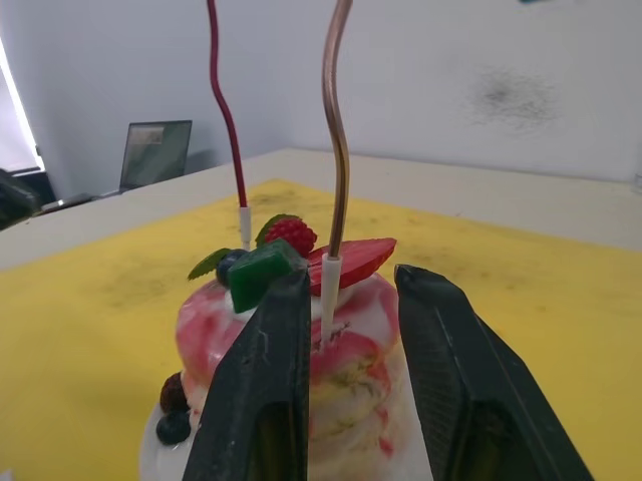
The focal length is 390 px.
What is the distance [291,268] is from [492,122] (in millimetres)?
569

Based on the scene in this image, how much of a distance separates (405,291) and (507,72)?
23.02 inches

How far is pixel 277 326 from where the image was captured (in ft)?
0.244

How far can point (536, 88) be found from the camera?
536mm

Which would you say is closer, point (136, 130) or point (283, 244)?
point (283, 244)

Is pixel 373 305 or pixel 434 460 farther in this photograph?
pixel 373 305

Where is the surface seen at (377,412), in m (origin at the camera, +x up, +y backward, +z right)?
(-0.058, -0.130, 0.019)

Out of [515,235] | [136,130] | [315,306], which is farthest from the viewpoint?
[136,130]

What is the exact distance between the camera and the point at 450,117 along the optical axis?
63.0 centimetres

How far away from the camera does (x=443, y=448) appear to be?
0.220 feet

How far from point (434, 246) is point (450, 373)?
28.8 cm

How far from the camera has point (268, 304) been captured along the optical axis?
3.22 inches

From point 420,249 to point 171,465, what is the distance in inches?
9.84

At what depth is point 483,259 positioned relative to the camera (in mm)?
311

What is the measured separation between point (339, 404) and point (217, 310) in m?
0.050

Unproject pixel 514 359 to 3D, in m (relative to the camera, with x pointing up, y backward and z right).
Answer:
(-0.020, -0.066, 0.033)

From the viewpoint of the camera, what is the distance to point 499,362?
0.065 m

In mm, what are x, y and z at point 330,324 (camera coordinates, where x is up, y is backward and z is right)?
(-25, -115, 3)

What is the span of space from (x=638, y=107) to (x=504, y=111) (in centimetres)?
15.8

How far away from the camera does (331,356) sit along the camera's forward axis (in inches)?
4.54

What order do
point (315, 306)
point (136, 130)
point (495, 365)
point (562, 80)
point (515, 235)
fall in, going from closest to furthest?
point (495, 365), point (315, 306), point (515, 235), point (562, 80), point (136, 130)

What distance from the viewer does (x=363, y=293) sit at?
0.130 meters
